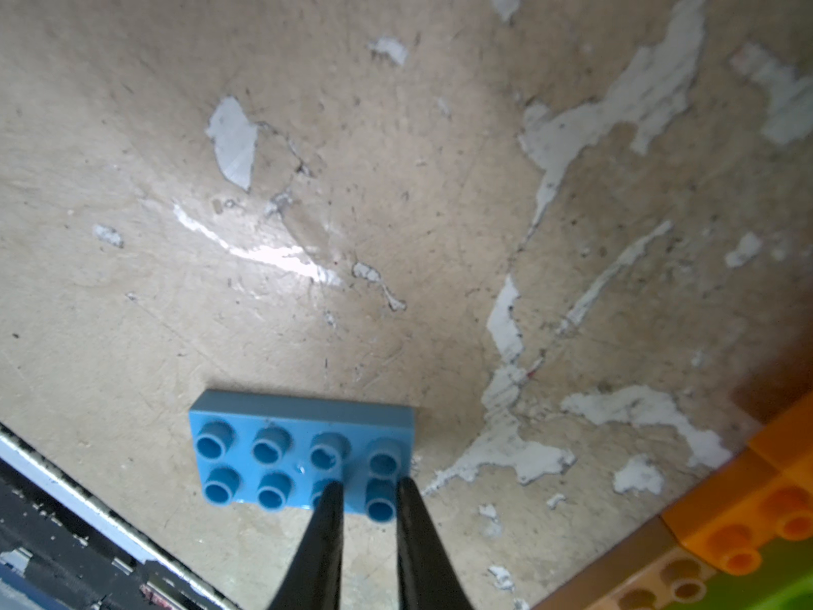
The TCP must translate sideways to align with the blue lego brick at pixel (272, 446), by 2.6 centimeters to the left.
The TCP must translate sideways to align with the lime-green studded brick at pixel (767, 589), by 10.5 centimeters to the right.
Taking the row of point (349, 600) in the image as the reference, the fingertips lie above it.
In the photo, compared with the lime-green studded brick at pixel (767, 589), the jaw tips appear higher.
